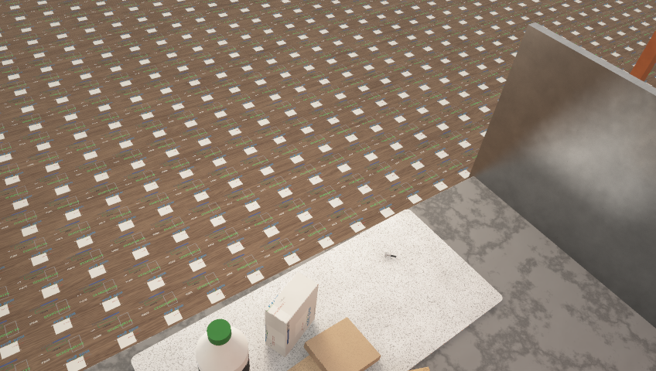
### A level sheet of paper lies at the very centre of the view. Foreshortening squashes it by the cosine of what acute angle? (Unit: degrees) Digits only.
45

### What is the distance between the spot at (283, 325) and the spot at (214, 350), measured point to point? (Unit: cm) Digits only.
12.1

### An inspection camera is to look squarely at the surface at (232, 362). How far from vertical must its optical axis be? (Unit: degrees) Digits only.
58

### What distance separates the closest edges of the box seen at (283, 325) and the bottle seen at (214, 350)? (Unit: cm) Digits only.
5.2

